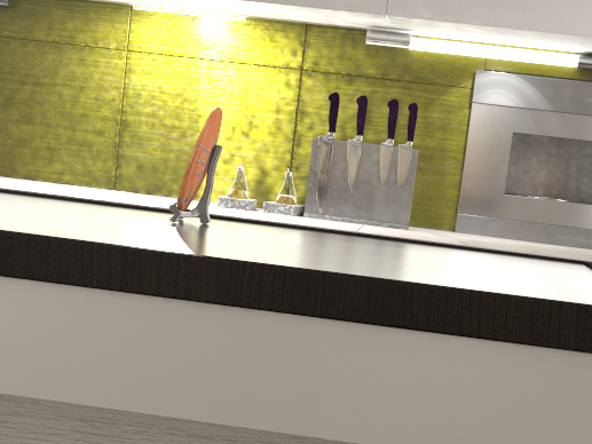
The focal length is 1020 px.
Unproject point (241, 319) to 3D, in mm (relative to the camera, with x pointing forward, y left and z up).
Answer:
(1180, 64, -114)

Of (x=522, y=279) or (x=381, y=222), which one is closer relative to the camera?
(x=522, y=279)

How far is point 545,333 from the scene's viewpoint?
1133mm

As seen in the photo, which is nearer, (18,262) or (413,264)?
(18,262)

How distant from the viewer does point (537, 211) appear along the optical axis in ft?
9.51

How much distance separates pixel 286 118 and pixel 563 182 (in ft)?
2.69

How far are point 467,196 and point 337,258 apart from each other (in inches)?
63.3

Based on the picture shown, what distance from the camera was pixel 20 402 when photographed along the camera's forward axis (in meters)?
1.43

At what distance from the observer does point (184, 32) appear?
3007mm

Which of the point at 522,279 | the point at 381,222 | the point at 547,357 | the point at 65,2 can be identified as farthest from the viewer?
the point at 65,2

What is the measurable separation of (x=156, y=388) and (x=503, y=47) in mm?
1957

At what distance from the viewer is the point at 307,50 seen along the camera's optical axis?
2965 millimetres

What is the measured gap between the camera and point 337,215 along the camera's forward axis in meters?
2.83

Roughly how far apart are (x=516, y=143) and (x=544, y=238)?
28cm

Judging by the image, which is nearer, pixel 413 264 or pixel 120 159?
pixel 413 264

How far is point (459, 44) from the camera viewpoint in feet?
9.45

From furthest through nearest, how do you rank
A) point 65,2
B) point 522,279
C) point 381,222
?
point 65,2
point 381,222
point 522,279

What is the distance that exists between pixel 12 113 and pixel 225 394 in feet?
6.93

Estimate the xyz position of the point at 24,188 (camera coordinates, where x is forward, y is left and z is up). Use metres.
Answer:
(2.71, 0.72, 0.09)

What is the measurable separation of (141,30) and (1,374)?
195 cm

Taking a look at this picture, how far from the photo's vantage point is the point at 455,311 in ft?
3.75

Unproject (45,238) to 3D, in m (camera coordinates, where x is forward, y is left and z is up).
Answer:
(1.20, 0.29, -0.02)

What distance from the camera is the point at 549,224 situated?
9.49 ft
